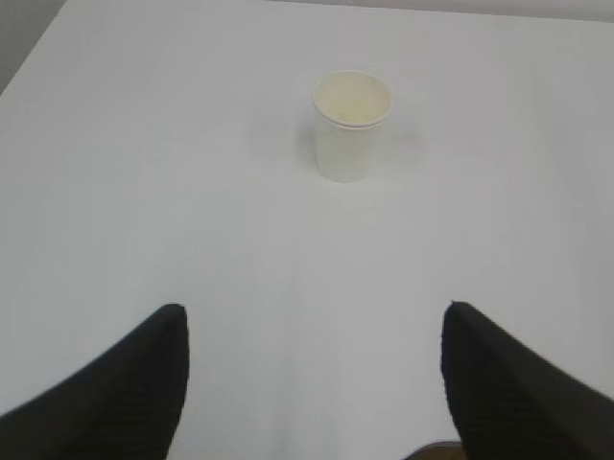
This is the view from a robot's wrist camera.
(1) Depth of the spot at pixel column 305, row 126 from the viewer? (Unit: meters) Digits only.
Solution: 0.518
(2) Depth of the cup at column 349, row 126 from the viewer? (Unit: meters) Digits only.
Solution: 0.401
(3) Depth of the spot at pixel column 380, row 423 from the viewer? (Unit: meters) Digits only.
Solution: 0.335
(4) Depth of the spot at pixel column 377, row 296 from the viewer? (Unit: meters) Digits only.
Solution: 0.395
